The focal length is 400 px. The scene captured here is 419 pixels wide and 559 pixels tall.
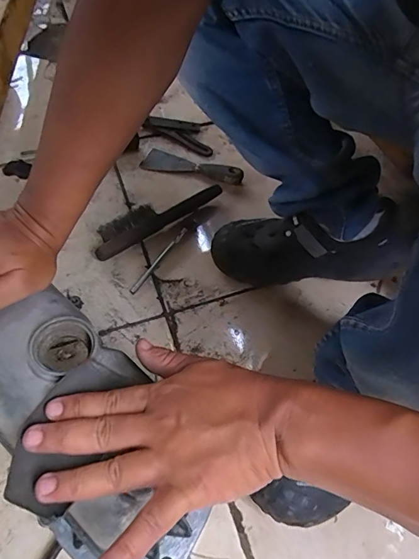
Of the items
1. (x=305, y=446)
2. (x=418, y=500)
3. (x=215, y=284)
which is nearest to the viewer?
(x=418, y=500)

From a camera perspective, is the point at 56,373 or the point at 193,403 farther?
the point at 56,373

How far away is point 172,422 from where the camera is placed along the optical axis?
0.817ft

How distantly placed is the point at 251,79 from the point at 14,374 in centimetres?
37.4

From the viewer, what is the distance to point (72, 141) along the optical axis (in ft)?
0.997

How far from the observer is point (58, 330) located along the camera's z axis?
324 mm

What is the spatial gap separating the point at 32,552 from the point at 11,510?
0.049 m

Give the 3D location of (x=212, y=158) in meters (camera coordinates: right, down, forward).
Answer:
(0.006, -0.224, 0.744)

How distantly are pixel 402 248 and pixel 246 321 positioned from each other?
0.229m

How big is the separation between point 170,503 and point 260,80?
1.341 ft

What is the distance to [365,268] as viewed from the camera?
1.785ft

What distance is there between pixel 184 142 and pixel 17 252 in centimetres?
50.6

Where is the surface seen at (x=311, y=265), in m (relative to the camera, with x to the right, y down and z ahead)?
(0.142, -0.019, 0.560)

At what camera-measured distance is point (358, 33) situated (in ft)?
1.209

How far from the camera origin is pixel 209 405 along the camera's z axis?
0.251 metres

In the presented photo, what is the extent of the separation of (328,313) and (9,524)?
1.514 ft

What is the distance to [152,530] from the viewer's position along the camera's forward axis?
0.715 feet

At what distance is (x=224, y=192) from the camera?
0.692 meters

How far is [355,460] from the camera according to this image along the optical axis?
215mm

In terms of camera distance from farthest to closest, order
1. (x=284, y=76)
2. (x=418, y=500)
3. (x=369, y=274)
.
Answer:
(x=369, y=274) → (x=284, y=76) → (x=418, y=500)

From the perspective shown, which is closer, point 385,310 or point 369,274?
point 385,310

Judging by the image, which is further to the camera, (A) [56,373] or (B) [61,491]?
(A) [56,373]

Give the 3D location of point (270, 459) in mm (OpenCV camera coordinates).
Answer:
(36, 105, 236)
